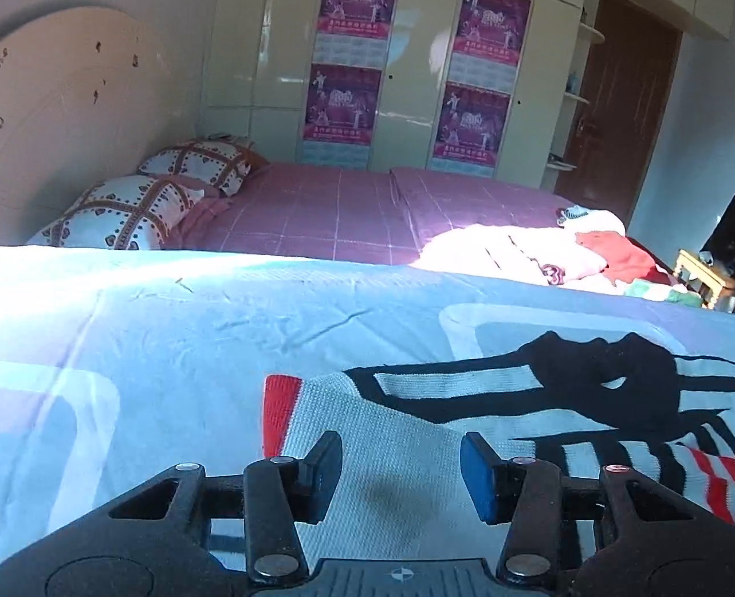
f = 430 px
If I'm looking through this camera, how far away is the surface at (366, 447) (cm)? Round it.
18 centimetres.
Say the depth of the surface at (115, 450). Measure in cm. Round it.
18 centimetres.
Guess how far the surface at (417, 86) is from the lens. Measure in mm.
2177 millimetres.
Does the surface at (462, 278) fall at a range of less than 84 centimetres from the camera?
Yes.
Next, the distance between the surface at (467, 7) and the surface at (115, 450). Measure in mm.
2530 millimetres.
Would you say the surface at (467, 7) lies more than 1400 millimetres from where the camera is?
Yes.
